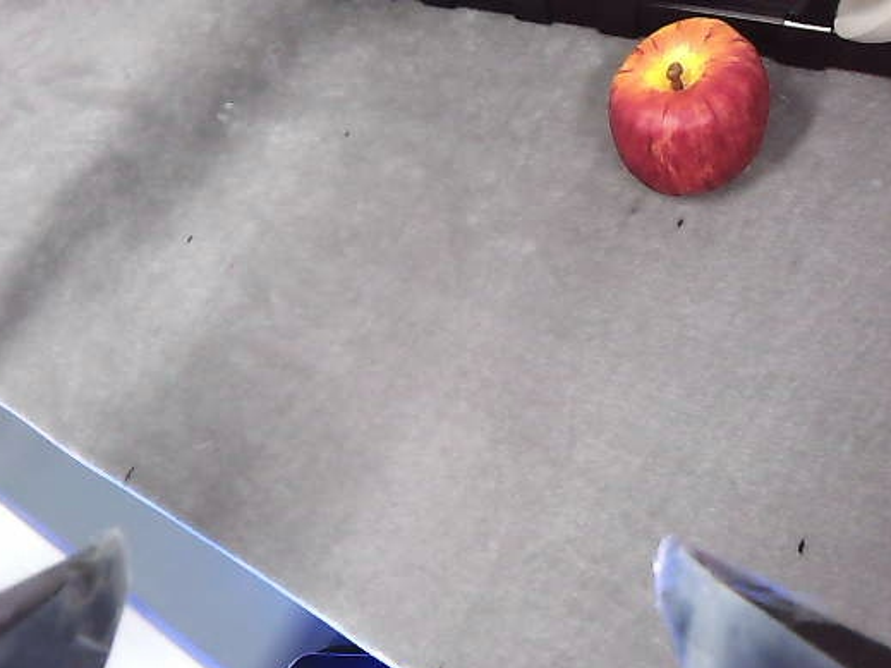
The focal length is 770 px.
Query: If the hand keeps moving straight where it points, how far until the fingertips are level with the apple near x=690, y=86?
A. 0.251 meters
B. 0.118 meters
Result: A.
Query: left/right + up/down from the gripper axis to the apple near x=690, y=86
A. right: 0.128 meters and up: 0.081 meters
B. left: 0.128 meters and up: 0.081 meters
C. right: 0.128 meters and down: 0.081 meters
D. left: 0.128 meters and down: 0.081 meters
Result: A.
